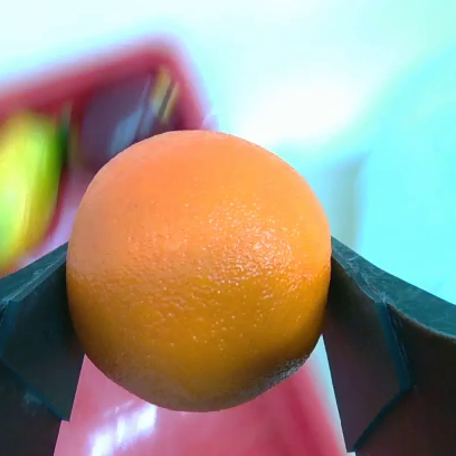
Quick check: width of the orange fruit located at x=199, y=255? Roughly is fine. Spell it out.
seven centimetres

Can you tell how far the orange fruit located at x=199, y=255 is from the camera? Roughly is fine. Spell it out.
ten centimetres

